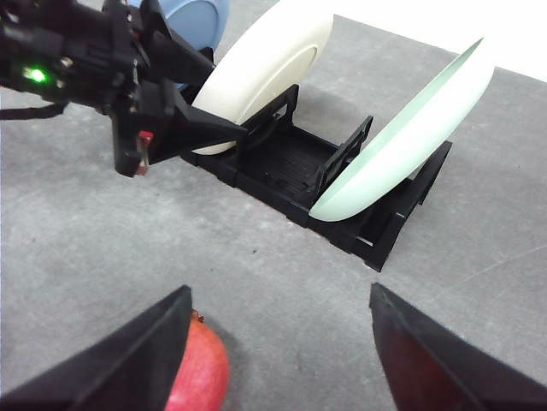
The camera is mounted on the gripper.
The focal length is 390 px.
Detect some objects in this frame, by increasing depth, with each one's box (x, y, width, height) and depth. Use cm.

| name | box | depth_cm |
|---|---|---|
| red pomegranate | [165, 311, 64, 100] | 22.7 |
| white plate | [309, 39, 185, 182] | 24.2 |
| white plate | [192, 0, 141, 155] | 30.6 |
| blue plate | [127, 0, 102, 50] | 41.9 |

